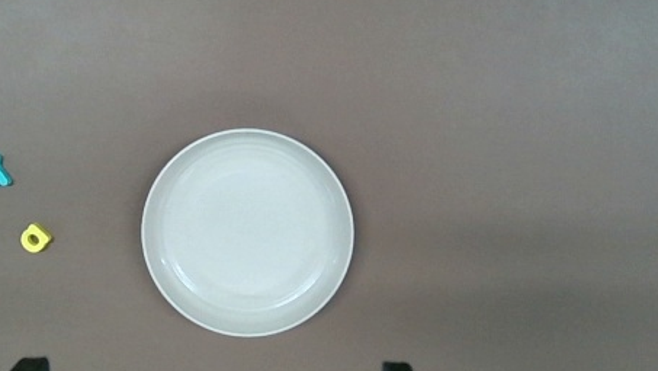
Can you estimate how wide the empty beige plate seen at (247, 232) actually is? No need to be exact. 8 inches.
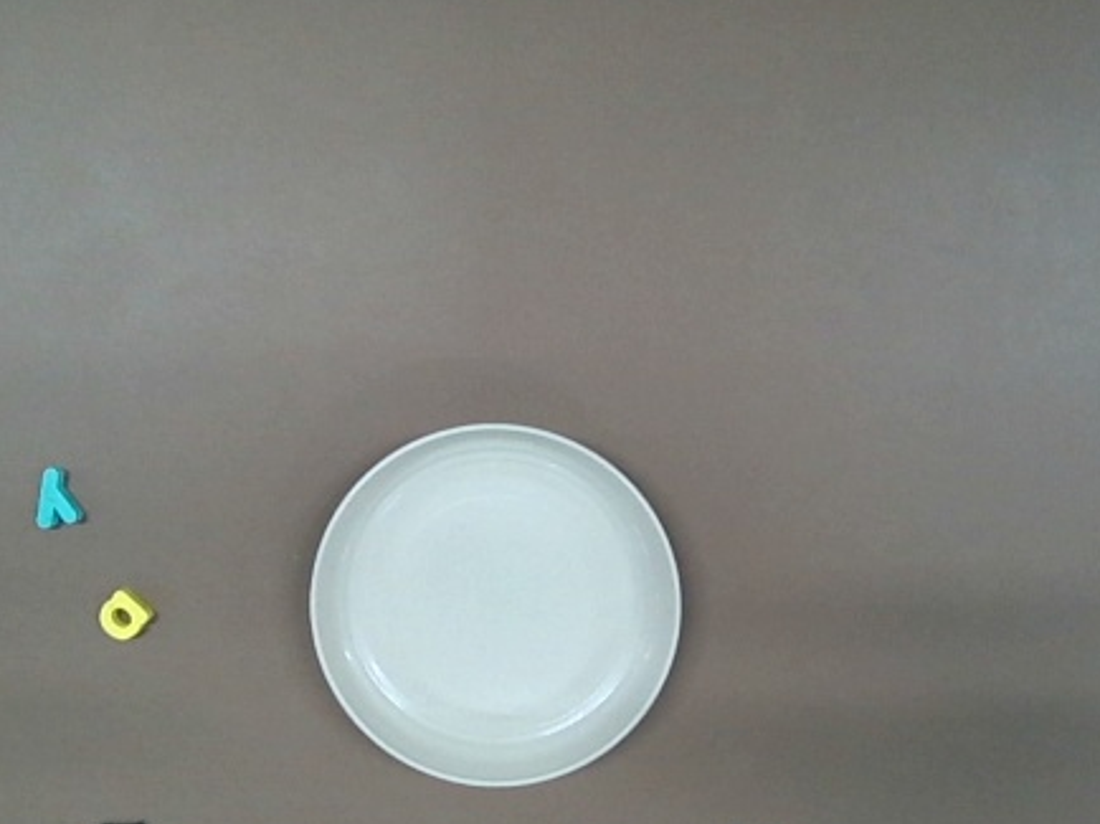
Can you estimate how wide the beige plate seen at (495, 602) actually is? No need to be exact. 8 inches.
